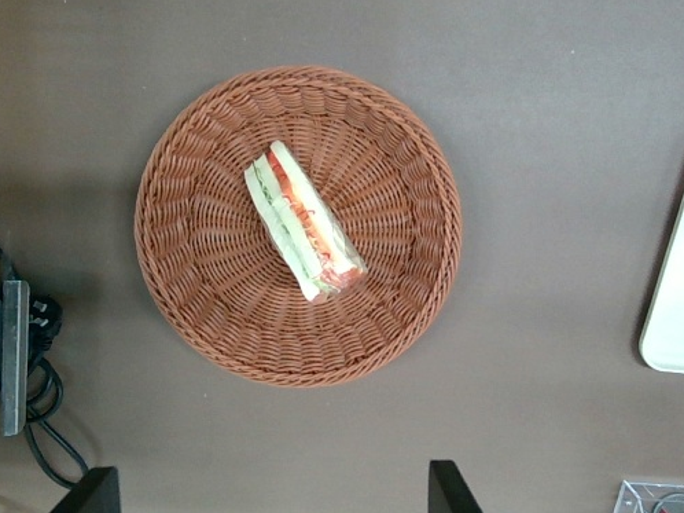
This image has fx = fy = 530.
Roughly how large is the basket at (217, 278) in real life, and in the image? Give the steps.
True span ~ 29.1 cm
Edge pixels: (135, 226), (460, 226)
Apparent span = 460 - 135 = 325 px
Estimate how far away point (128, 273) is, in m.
0.538
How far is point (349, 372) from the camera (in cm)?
51.6
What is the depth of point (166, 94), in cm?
49.2
